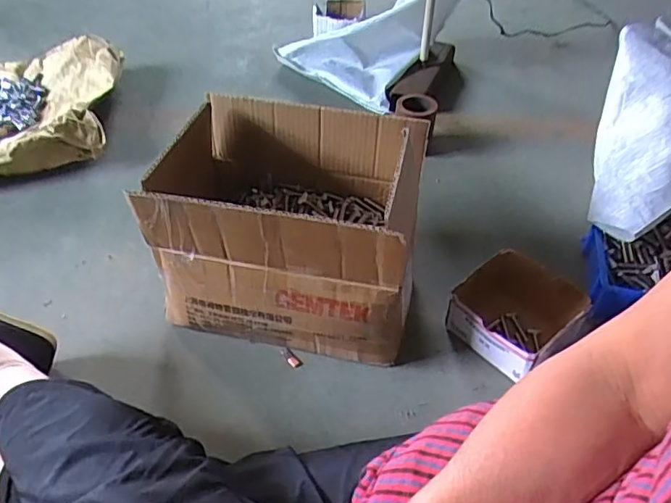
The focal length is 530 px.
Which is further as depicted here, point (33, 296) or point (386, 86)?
point (386, 86)

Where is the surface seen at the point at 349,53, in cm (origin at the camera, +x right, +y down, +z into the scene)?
(3.4, -47.4, 127.7)

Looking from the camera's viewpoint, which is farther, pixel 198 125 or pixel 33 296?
pixel 33 296

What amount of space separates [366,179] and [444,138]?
40.3 cm

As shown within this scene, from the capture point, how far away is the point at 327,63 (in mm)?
1294

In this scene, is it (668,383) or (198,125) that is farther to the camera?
(198,125)

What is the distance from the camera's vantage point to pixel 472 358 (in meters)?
0.780

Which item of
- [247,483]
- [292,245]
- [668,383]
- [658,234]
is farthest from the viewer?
[658,234]

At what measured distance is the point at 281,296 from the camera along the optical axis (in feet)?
2.310

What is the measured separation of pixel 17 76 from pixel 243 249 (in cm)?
97.1

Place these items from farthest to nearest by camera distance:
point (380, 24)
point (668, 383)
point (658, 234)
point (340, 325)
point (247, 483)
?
point (380, 24)
point (658, 234)
point (340, 325)
point (247, 483)
point (668, 383)

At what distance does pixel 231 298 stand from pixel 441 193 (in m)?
0.498

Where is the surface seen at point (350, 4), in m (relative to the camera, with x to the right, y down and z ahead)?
(0.040, -0.665, 1.437)

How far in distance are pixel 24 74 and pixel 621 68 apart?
1.301m

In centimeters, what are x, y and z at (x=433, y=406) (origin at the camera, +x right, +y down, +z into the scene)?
(13.3, 21.0, 72.2)

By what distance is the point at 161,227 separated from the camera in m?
0.655

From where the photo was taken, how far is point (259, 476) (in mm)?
469

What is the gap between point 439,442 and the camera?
394mm

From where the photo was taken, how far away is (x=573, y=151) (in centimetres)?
112.5

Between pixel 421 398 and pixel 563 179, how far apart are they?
0.588 m

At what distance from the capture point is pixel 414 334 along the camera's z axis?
817 mm

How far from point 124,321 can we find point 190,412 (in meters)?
0.199

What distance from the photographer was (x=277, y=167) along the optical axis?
2.778 ft
